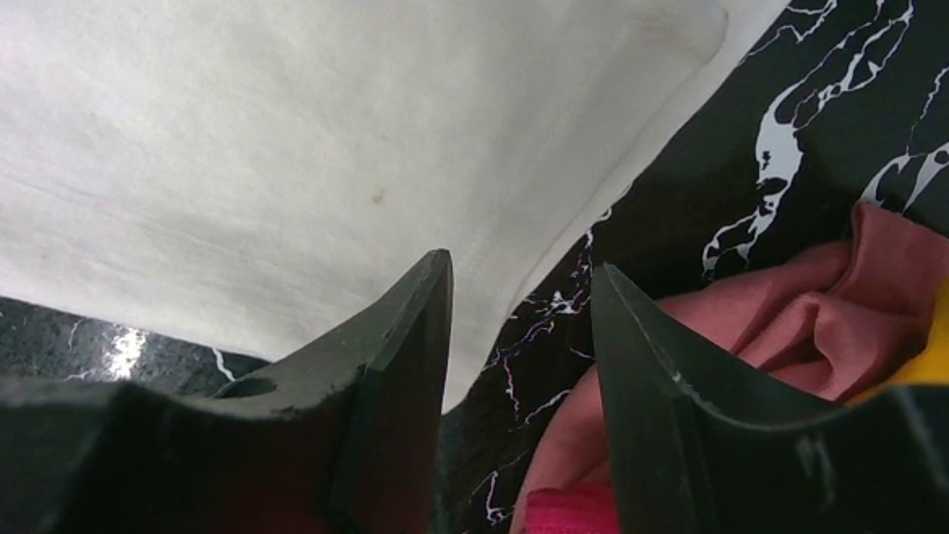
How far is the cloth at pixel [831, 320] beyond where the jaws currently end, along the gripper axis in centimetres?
around 0.8 cm
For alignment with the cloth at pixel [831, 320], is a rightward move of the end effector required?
yes
